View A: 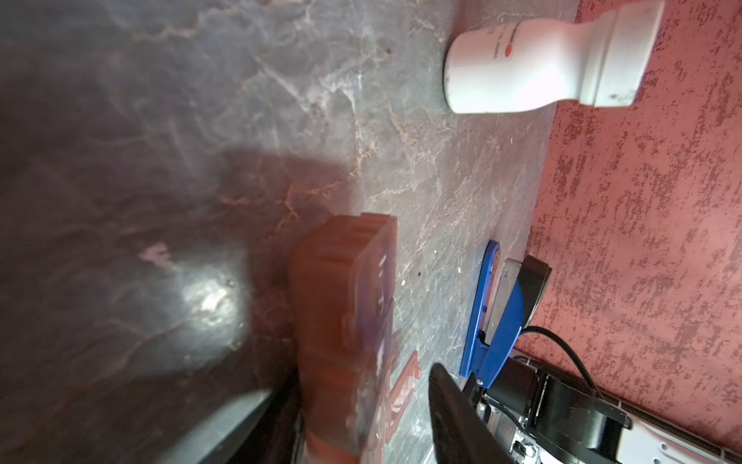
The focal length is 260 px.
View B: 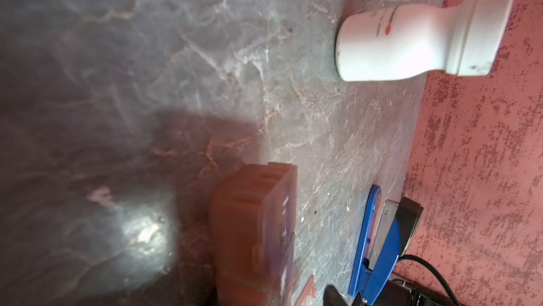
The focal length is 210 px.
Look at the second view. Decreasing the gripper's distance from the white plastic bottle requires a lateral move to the right.
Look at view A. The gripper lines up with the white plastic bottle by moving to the right.
